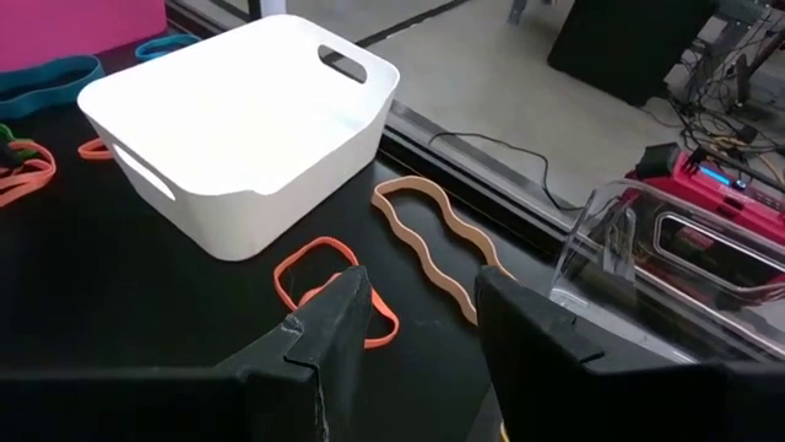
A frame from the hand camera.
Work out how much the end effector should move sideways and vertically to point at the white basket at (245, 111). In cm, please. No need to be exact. Left by 14 centimetres; up by 2 centimetres.
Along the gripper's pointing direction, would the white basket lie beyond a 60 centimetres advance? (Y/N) N.
